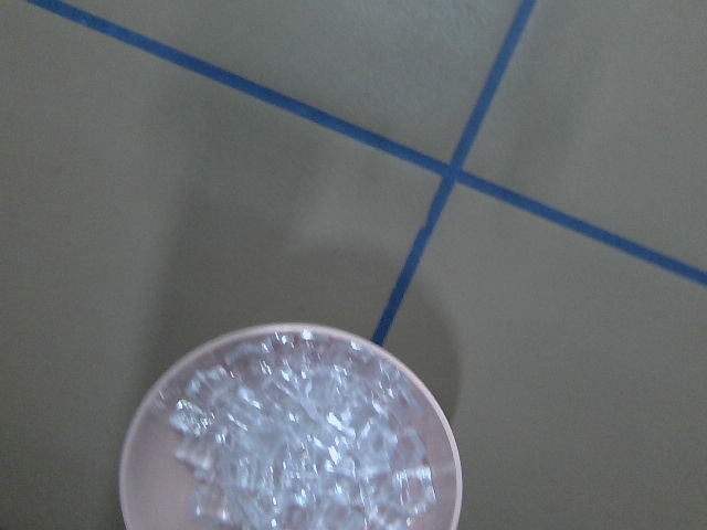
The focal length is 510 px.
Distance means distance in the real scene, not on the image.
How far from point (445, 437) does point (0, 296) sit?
13.50 inches

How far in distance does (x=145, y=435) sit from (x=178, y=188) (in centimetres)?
17.6

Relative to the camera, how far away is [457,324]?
392 millimetres

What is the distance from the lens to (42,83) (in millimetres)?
374

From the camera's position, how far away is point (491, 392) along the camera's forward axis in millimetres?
397

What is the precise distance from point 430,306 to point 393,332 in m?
0.035

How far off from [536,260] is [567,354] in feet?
0.257

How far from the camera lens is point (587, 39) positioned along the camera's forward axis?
0.375 metres

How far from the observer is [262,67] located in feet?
1.229

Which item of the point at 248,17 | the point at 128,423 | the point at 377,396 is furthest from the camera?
the point at 128,423

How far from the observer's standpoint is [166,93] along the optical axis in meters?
0.375

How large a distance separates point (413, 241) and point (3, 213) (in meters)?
0.308

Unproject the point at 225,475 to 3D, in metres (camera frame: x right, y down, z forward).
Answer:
(-0.089, 0.147, 0.353)

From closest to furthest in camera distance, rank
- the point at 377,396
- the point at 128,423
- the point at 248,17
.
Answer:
1. the point at 377,396
2. the point at 248,17
3. the point at 128,423

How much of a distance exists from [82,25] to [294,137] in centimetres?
17.3

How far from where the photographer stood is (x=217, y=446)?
35.2 cm

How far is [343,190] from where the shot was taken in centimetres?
38.3

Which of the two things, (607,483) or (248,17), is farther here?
(607,483)

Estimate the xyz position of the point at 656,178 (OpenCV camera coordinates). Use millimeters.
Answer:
(227, -64, 384)

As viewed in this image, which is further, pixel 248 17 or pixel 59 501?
pixel 59 501

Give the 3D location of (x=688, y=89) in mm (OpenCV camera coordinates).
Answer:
(249, -129, 379)

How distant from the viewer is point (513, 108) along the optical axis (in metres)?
0.379

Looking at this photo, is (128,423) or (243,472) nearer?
(243,472)
